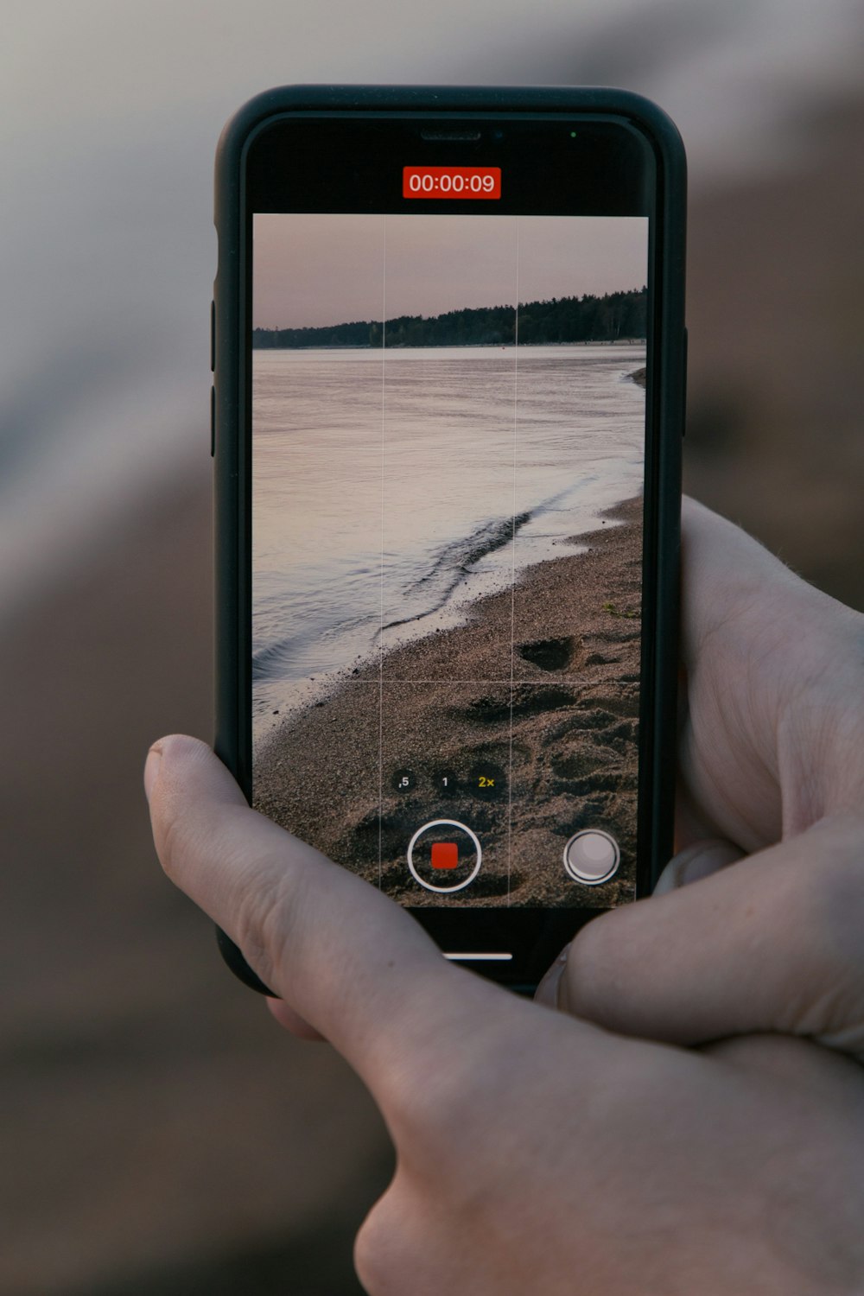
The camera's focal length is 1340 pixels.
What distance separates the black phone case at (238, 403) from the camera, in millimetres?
219mm
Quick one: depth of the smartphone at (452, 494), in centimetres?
22cm
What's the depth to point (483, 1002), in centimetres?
15cm
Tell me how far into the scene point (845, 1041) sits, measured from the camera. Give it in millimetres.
152mm
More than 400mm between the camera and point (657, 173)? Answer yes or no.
no
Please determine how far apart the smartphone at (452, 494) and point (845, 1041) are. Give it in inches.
4in
